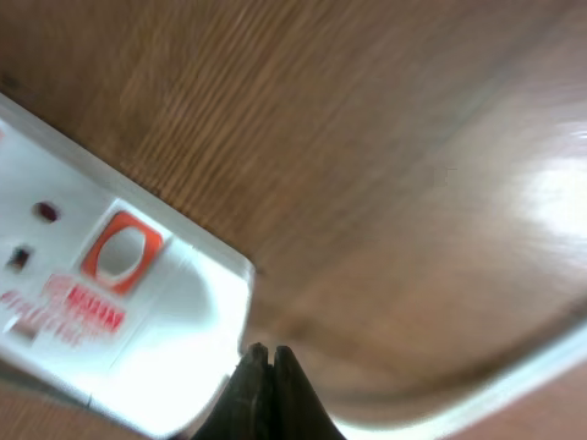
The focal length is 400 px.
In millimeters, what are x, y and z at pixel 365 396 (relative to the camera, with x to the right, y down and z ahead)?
(28, 70, 158)

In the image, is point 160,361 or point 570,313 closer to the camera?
point 160,361

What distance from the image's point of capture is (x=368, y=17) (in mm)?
115

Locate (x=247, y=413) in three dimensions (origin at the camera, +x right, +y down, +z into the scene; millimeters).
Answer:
(-7, 30, 62)

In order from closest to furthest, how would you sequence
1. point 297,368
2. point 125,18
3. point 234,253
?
point 297,368 → point 125,18 → point 234,253

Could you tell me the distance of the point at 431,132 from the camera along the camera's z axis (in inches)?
4.95

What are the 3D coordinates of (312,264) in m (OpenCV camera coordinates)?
(0.006, 0.016, 0.139)

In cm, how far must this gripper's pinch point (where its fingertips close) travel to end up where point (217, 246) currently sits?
4.9

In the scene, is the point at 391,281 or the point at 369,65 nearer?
the point at 369,65

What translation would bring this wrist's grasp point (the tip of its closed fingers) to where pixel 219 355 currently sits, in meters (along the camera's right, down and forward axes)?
(-0.017, 0.006, 0.024)

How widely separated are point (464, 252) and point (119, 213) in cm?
11.2

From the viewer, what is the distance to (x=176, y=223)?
116mm

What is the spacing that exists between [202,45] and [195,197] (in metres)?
0.05

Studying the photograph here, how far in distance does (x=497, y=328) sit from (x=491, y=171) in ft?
0.20

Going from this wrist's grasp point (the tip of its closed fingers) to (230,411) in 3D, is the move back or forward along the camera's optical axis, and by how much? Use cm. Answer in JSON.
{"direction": "back", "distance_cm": 3.3}

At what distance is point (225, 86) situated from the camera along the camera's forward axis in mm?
119

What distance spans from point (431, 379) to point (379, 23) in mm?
128

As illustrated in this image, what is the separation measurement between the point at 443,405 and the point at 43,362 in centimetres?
14.6

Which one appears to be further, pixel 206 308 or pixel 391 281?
pixel 391 281

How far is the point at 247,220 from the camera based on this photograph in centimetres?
13.3

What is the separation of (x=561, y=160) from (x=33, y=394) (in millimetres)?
213

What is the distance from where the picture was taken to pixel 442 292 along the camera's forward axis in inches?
5.68

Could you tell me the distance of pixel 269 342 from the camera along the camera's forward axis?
0.489 feet

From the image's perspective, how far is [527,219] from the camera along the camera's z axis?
0.446ft

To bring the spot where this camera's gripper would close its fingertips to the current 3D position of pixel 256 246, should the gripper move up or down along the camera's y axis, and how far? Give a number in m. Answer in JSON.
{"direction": "up", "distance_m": 0.025}

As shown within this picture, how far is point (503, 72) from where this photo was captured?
4.75 inches

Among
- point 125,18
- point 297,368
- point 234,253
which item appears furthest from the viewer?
point 234,253
